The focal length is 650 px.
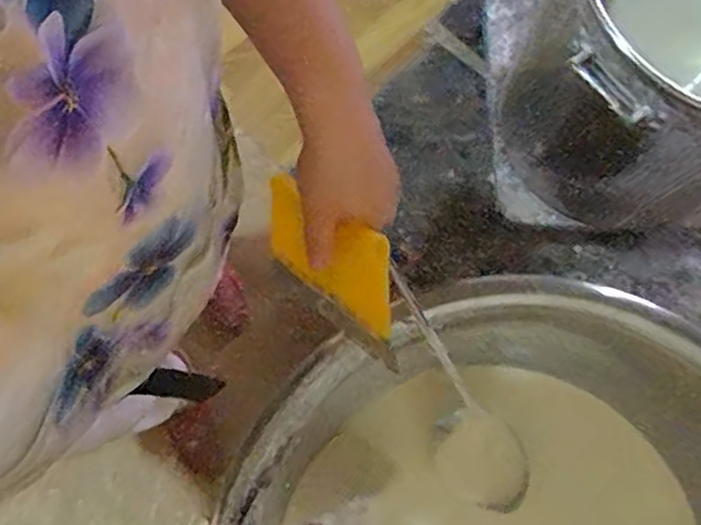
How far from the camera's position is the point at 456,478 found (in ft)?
2.21

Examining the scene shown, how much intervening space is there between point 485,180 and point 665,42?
374 millimetres

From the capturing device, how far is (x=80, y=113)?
22.5 centimetres

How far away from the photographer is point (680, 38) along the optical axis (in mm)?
1086

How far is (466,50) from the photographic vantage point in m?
1.41

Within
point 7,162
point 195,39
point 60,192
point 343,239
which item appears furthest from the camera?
point 343,239

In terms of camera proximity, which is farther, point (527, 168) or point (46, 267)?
point (527, 168)

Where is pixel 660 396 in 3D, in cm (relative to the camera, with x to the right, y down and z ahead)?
(30.8, 13.3, 65.7)

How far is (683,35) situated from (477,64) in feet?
1.35

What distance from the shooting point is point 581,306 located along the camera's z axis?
62.3 cm

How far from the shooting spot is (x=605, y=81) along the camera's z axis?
32.47 inches

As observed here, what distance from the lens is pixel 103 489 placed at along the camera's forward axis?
4.143 feet

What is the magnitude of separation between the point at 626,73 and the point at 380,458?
548 mm

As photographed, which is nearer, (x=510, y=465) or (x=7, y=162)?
(x=7, y=162)

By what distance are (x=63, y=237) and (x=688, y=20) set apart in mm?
1123

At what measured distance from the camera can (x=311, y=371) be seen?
1.934ft

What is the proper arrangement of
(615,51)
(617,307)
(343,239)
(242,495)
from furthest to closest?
(615,51)
(617,307)
(242,495)
(343,239)

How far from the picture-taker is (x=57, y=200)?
0.23m

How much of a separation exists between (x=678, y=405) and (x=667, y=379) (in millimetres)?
33

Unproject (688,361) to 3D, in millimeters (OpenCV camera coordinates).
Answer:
(308, 90, 603)

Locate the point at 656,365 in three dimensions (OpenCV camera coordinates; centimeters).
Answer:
(29.3, 9.9, 63.4)

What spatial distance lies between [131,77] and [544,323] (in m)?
0.51

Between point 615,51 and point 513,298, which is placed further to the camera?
point 615,51
